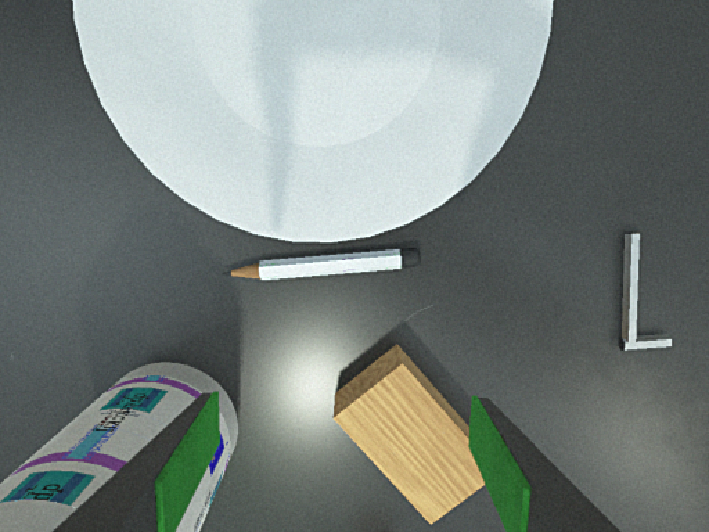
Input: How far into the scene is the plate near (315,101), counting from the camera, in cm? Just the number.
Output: 19.5
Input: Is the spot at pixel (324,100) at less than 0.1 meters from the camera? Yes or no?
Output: No.
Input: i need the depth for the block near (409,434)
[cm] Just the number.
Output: 20.0
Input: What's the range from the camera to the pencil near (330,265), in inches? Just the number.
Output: 8.0
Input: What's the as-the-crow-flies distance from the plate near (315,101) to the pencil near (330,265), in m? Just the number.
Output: 0.067
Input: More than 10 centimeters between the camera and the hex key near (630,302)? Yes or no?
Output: Yes.
